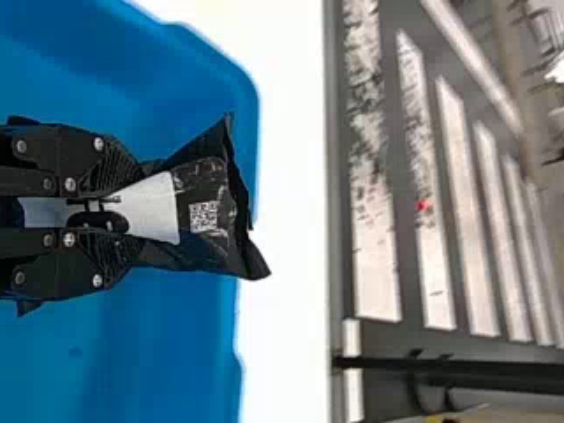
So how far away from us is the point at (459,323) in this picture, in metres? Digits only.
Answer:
2.62
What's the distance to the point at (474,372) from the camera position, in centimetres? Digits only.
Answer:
123
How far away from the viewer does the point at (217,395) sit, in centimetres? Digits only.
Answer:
21
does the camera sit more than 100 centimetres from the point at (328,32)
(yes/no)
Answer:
Yes
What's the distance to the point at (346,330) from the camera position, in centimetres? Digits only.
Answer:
170
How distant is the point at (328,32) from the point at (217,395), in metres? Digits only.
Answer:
2.30
